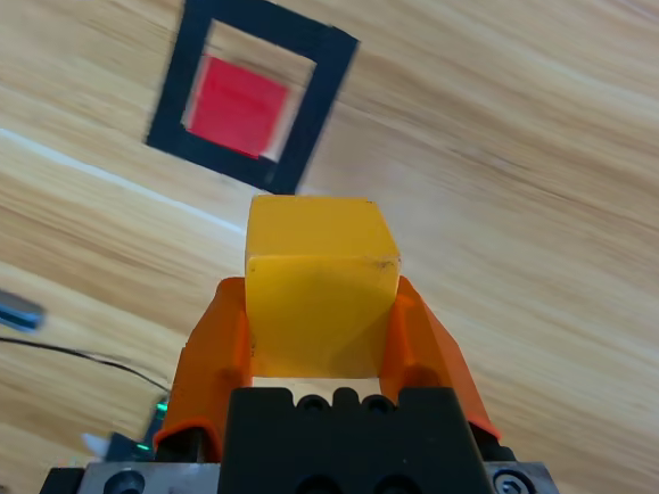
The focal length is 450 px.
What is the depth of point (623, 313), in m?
0.289
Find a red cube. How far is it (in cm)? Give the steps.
Position in the image: (238, 105)
Endpoints: (197, 93), (276, 123)
Size in pixels = sqrt((276 - 197)**2 + (123 - 93)**2) = 85 px
Physical size ~ 5.0 cm
Distance from the camera = focal length * physical size / size in pixels = 450 * 5.0 / 85 = 26.5 cm
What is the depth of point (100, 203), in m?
0.291
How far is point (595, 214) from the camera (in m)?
0.269
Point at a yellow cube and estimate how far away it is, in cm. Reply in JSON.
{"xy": [323, 262], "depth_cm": 11.6}
